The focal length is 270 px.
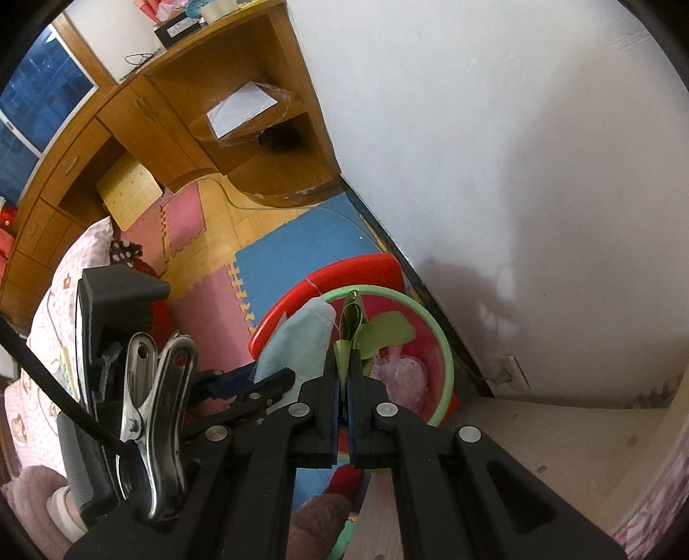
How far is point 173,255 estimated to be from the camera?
116.5 cm

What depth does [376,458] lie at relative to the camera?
6.5cm

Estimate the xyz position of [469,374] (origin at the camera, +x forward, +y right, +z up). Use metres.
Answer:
(0.668, 0.355, -0.248)

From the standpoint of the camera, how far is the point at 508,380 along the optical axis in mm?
450

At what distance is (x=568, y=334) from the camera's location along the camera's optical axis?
0.750 ft

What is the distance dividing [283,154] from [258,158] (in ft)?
0.434

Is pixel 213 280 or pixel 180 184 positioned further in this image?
pixel 180 184

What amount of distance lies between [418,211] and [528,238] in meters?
0.270

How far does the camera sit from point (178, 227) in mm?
1220

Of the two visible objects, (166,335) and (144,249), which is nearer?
(166,335)

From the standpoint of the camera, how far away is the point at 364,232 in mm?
1004

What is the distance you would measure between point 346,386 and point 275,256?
1004mm

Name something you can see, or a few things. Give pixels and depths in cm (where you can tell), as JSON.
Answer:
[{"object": "bin", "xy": [446, 345]}, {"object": "green tape", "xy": [379, 332], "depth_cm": 13.5}, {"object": "mask", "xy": [302, 340]}]

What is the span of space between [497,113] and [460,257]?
0.274 meters

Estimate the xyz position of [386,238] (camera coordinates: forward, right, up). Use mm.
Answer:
(812, 132, 151)

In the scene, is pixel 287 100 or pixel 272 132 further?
pixel 272 132

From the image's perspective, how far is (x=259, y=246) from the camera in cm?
107.7

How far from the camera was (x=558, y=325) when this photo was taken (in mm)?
243
